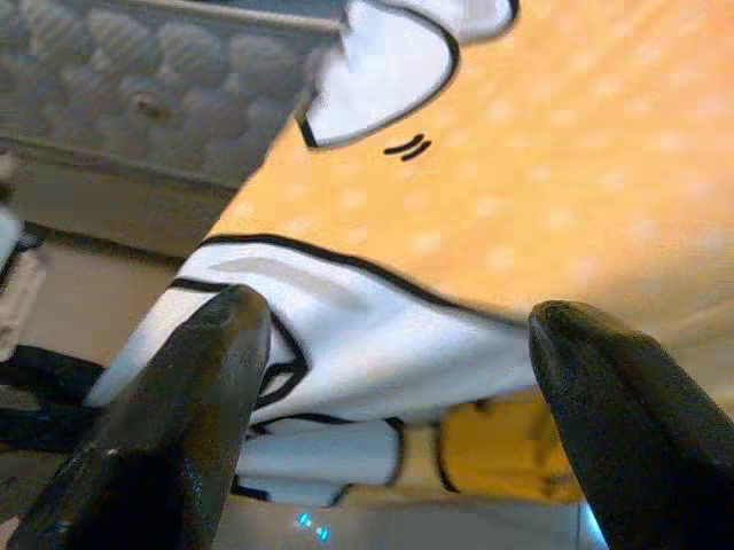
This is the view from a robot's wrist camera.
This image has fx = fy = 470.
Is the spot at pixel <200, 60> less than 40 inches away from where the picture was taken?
yep

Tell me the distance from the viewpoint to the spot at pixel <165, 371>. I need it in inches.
~3 inches

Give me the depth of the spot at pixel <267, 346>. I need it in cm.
~11 centimetres

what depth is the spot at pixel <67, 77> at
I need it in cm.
~50 centimetres

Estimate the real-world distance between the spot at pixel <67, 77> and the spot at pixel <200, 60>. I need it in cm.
~19 centimetres

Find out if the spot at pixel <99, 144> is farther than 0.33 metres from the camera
yep

